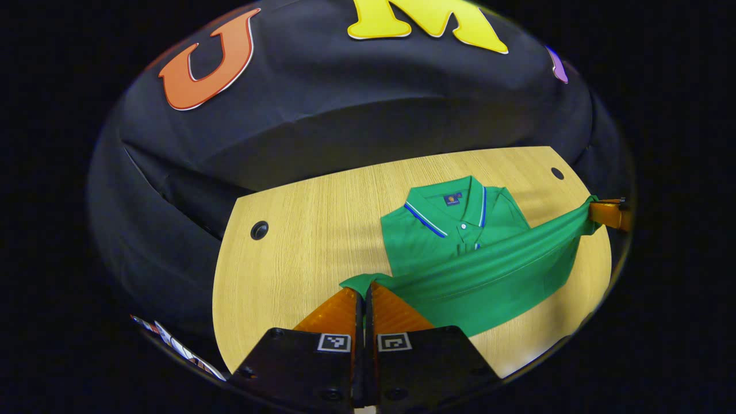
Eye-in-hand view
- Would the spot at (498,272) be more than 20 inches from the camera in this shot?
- nope
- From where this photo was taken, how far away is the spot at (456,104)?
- That's 11.4 inches.
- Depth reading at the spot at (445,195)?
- 13.4 inches or so.
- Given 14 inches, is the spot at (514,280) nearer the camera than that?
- yep
